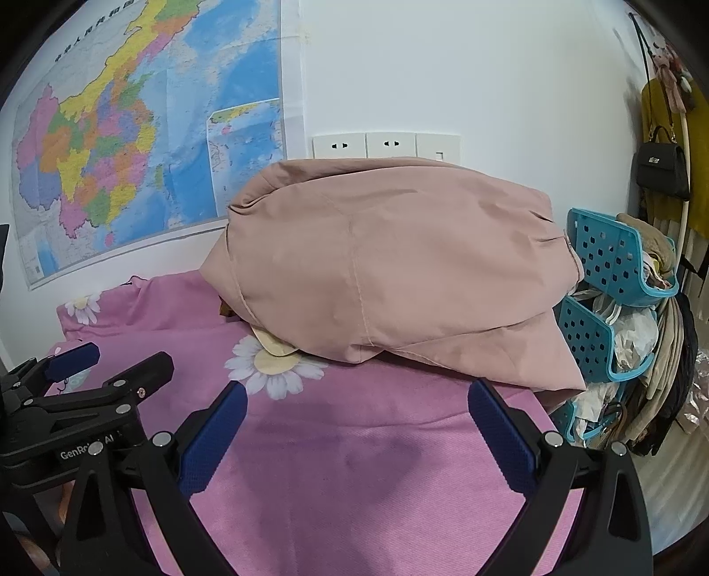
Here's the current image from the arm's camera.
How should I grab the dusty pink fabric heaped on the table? Pinch a loose fold near its edge and lift slowly, since there may be something underneath.
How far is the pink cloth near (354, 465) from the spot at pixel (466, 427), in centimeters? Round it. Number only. 10
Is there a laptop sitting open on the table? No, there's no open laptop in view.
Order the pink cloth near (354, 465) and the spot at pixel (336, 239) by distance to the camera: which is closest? pink cloth near (354, 465)
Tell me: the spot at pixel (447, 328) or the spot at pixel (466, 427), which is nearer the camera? spot at pixel (466, 427)
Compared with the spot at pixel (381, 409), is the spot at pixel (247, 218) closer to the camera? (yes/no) No
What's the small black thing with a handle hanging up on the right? It's a black handbag.
